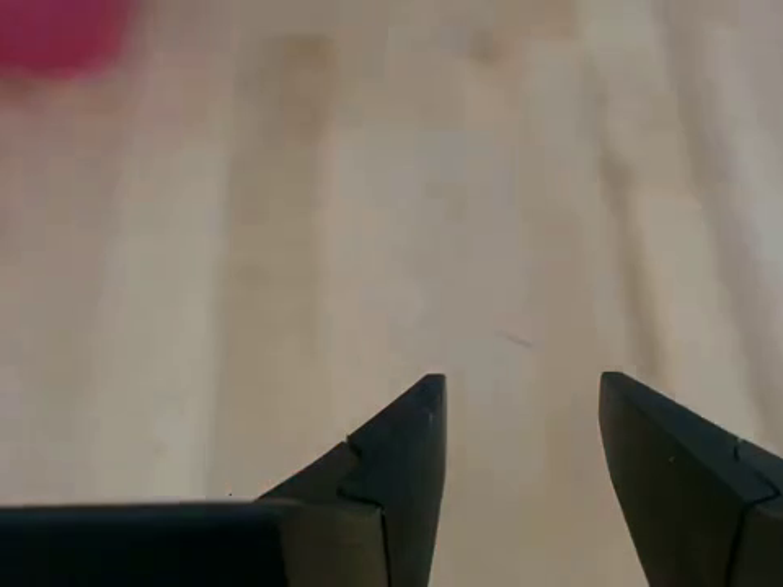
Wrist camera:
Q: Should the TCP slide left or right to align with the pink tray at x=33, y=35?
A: Hmm, left.
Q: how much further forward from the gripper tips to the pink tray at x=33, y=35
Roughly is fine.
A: The pink tray at x=33, y=35 is 7in ahead.
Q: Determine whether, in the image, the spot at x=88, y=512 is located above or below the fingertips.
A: In the image, the spot at x=88, y=512 is below the fingertips.
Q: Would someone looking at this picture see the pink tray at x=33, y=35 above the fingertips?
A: Yes.
